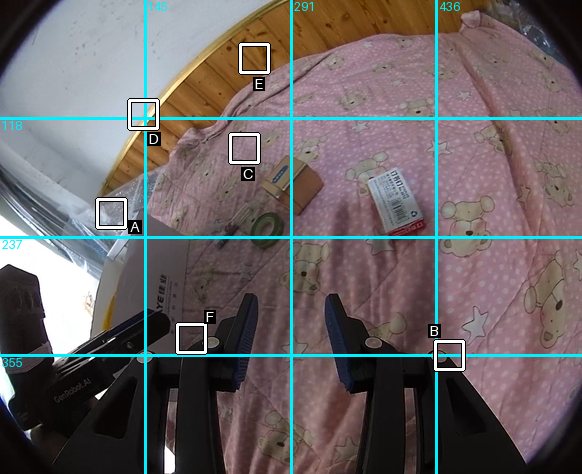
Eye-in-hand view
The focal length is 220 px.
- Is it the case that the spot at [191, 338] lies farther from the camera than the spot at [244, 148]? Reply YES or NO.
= NO
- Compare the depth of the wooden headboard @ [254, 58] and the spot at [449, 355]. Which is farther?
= wooden headboard @ [254, 58]
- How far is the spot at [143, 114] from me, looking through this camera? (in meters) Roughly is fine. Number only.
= 0.55
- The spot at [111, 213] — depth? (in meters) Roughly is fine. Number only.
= 0.76
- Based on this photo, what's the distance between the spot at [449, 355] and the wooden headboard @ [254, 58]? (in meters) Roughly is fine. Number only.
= 0.66
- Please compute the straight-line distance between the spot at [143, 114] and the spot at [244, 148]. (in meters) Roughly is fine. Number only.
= 0.46
